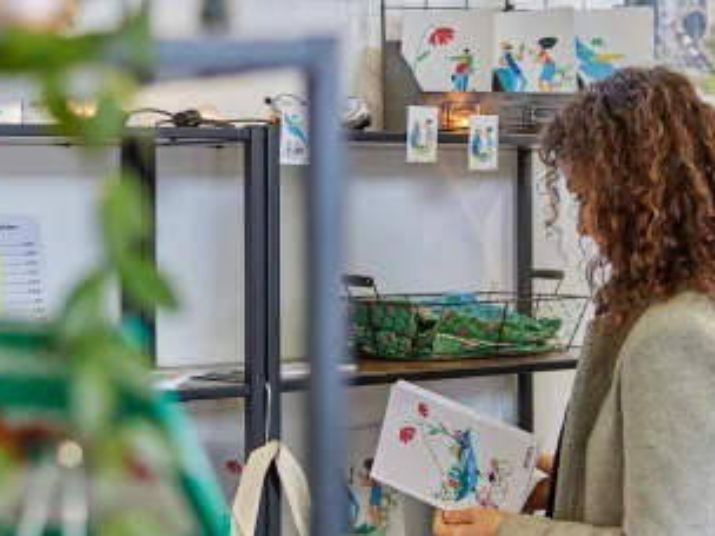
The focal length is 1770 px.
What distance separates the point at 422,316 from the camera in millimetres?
3042

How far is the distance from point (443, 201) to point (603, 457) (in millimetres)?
1251

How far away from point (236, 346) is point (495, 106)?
25.0 inches

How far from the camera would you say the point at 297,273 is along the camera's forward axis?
127 inches

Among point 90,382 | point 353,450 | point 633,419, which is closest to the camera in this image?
point 90,382

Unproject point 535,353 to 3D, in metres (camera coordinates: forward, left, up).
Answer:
(3.16, -0.32, -0.15)

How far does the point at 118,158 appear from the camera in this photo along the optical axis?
3.03 m

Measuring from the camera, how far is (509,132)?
3.21m

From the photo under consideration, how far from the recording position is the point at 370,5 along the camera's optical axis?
3.28 metres

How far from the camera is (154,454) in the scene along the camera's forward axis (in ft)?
2.22

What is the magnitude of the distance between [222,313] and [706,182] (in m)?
1.13

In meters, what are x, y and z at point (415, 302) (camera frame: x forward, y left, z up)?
(3.08, -0.10, -0.06)

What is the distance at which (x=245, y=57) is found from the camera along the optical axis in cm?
69

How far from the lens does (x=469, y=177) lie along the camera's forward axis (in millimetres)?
3454

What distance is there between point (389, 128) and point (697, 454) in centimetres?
130

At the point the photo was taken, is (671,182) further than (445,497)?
No

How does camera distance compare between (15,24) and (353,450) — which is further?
(353,450)

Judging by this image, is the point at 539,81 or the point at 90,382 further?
the point at 539,81

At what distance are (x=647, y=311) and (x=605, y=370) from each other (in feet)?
0.42

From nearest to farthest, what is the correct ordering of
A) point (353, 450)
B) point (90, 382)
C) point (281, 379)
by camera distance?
point (90, 382) → point (281, 379) → point (353, 450)

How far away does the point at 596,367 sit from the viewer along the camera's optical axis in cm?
229

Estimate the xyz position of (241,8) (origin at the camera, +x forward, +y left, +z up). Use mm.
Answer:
(3113, 203, 454)

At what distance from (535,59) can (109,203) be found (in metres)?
2.67
